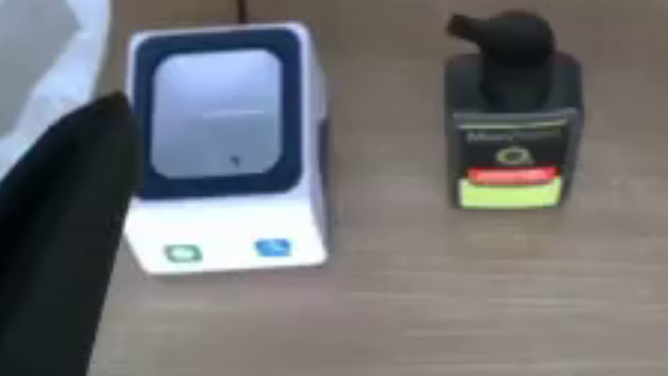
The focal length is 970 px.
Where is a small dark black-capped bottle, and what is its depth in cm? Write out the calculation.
Pixel: (511, 85)
Endpoints: (445, 110), (583, 110)
Size in pixels = 583 - 445 = 138 px
Physical size ≈ 6.2 cm
Depth = focal length × physical size / size in pixels = 970 × 6.2 / 138 = 43.6 cm
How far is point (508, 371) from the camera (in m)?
0.486
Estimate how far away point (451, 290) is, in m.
0.504
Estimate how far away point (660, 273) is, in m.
0.510
